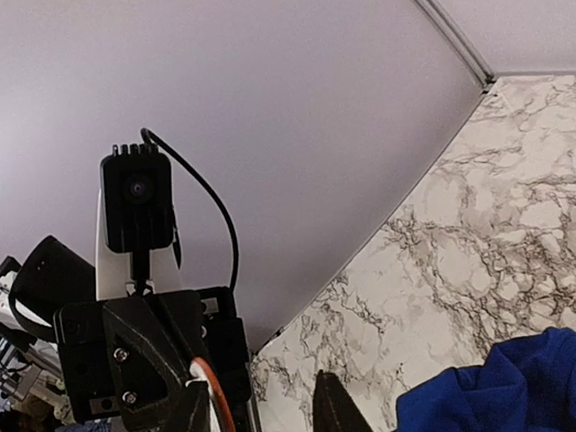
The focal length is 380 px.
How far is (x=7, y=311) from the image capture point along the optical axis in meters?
0.35

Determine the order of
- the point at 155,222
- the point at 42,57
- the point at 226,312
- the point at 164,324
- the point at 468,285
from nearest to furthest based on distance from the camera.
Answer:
the point at 164,324 → the point at 155,222 → the point at 226,312 → the point at 468,285 → the point at 42,57

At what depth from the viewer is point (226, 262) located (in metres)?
0.68

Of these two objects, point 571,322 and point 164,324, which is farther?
point 571,322

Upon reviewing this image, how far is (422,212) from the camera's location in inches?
22.21

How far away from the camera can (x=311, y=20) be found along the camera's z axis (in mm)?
593

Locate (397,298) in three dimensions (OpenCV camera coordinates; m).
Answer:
(0.147, 0.109, 0.489)

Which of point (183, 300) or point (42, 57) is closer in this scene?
point (183, 300)

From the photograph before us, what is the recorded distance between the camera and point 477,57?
25.65 inches

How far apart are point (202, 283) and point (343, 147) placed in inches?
13.96

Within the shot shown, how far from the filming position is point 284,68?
606 mm

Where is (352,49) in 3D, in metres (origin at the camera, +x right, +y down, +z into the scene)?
(0.119, -0.292, 0.622)

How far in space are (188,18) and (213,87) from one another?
12.6 cm

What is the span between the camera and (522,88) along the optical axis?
53.0 cm

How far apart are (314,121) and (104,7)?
1.353 ft

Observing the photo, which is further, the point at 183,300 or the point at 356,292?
the point at 356,292

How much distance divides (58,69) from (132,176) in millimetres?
512

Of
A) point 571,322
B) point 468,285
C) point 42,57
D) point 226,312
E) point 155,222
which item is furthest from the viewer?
point 42,57

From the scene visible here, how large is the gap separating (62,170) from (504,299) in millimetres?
671

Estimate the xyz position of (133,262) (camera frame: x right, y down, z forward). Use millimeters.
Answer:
(-82, 26, 191)

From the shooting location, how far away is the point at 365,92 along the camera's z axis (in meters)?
0.65

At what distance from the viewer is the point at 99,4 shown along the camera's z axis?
505mm

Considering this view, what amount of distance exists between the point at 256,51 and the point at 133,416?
0.57 metres
